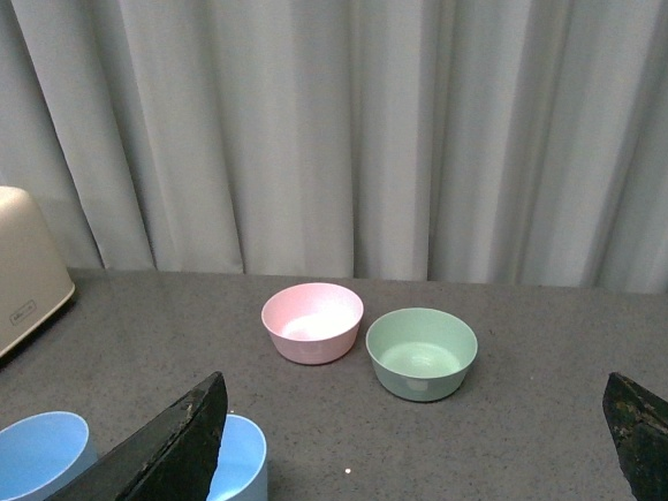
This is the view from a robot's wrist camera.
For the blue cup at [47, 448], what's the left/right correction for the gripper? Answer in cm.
left: 26.2

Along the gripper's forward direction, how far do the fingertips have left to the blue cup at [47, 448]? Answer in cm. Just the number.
16.7

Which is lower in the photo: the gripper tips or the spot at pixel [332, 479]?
the spot at pixel [332, 479]

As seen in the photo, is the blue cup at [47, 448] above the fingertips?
no

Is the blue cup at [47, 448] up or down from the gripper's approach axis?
down

